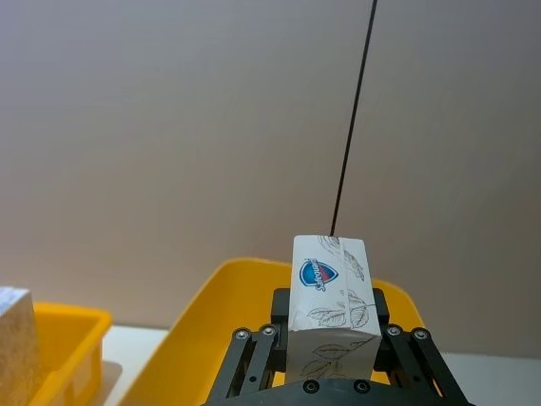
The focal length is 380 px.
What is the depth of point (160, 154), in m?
0.396
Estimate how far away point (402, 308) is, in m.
0.390
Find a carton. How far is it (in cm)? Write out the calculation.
Position in the image: (330, 296)
Opposite edges: (289, 308), (376, 308)
Span in the image = 376 - 289 = 87 px
Actual span ≈ 3.4 cm
Distance = focal length * actual span / span in the image = 380 * 3.4 / 87 = 14.9 cm
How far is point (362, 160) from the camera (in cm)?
41.6
